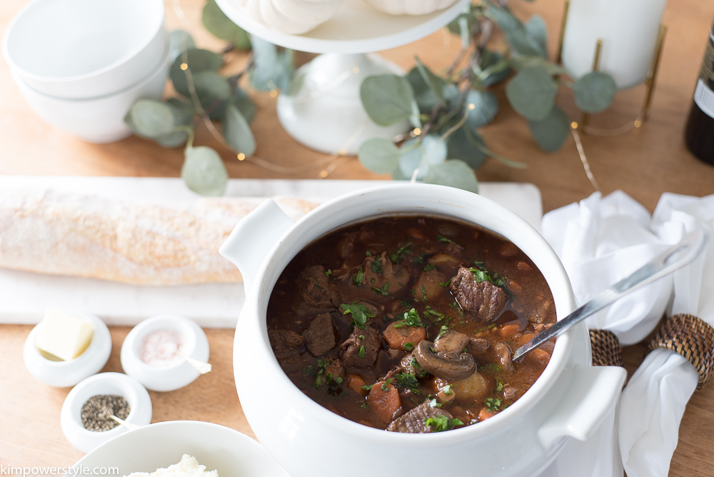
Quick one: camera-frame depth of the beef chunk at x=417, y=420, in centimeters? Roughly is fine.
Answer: 63
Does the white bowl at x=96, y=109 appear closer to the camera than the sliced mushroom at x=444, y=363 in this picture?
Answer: Nope
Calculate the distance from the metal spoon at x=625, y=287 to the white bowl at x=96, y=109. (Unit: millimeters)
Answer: 578
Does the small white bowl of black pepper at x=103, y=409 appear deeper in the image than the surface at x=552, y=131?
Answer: Nope
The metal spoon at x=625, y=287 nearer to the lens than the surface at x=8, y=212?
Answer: Yep
